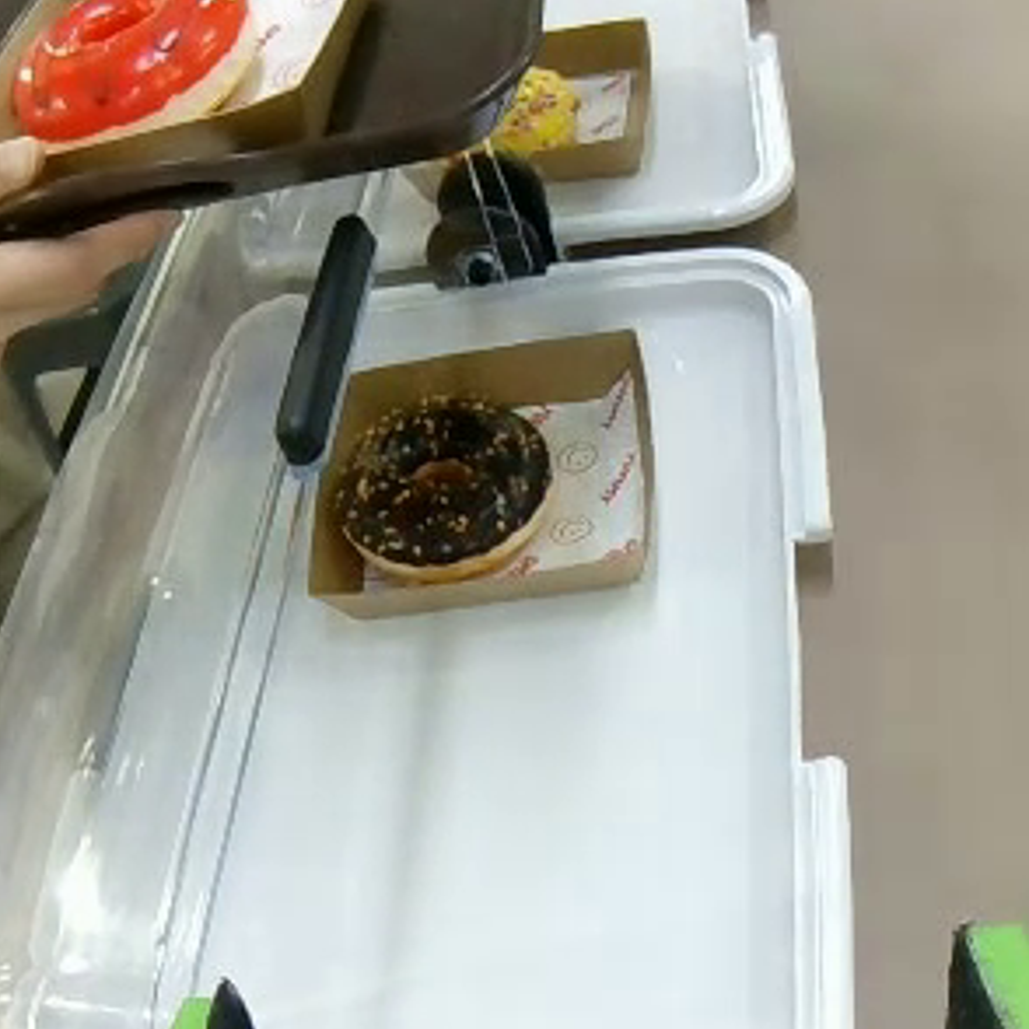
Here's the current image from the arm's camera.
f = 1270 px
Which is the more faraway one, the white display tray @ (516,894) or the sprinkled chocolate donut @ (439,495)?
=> the sprinkled chocolate donut
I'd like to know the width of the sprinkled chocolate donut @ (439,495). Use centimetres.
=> about 9.4cm
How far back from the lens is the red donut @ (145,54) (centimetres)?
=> about 37.8cm
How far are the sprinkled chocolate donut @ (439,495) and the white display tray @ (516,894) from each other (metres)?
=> about 0.175m
